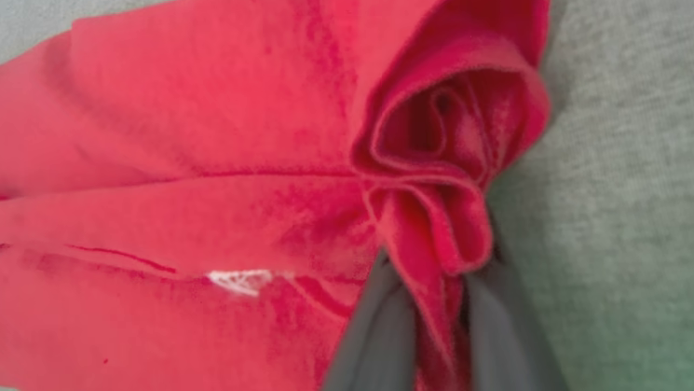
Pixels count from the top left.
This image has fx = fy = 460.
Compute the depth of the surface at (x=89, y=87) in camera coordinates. 16.7 cm
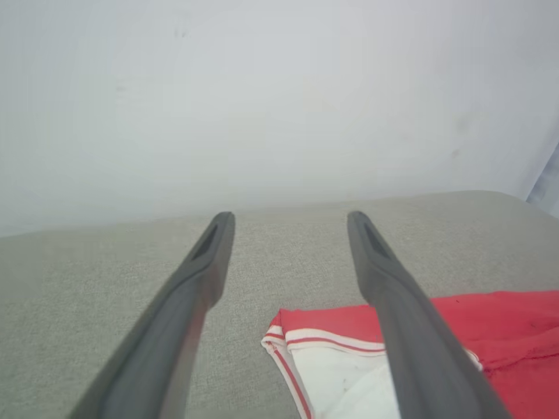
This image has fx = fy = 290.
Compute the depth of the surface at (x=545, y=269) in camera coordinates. 35.6 cm
